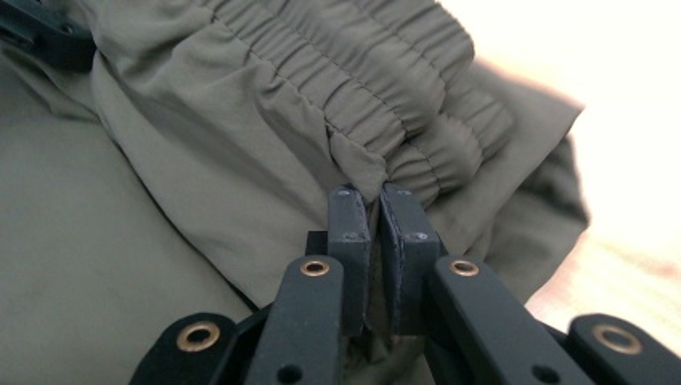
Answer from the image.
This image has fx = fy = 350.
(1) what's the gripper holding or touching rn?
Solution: The jaws are pinching a fold of the fabric just below the gathered elastic band.
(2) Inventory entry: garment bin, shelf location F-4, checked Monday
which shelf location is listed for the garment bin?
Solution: Shelf F-4
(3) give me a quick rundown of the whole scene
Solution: A black two-jaw gripper with brass-coloured pivot rings reaches in from the bottom, over a crumpled grey-green garment with a gathered elastic band. Another black part shows at the top left corner. The garment lies on a pale, wood-like surface that's overexposed at the upper right.
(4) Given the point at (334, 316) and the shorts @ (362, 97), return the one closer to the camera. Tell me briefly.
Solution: Going with the point at (334, 316).
